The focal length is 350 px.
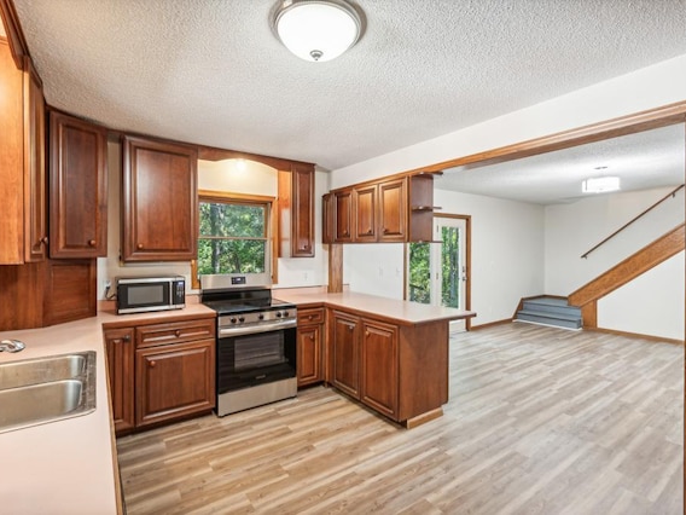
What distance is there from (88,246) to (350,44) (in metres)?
2.28

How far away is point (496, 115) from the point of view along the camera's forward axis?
99.4 inches

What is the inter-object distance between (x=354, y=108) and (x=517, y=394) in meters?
3.12

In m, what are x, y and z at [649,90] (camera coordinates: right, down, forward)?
(1.57, -0.86, 1.89)

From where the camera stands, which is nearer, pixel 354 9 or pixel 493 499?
pixel 354 9

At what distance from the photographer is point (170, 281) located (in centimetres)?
290

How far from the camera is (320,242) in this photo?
13.8 ft

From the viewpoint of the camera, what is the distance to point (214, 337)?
9.48 feet

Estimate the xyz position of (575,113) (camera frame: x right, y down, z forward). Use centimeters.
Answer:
(137, -86, 216)

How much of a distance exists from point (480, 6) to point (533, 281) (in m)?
7.13

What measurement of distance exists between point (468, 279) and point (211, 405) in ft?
15.1

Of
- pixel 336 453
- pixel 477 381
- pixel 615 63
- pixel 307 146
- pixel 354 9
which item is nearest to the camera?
pixel 354 9

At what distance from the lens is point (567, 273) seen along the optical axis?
7.51m

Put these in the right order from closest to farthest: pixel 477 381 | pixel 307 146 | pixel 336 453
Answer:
pixel 336 453
pixel 307 146
pixel 477 381

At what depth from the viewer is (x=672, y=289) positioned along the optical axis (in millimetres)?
5746

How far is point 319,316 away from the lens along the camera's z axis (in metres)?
3.50

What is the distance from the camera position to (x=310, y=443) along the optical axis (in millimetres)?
2584

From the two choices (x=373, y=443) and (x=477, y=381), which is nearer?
(x=373, y=443)

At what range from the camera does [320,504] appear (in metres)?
1.98

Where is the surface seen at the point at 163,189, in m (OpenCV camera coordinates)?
(-1.54, -0.58, 2.94)

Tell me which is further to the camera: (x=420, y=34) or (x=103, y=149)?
(x=103, y=149)

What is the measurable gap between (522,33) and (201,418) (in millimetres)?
3329

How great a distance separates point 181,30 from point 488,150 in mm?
2079
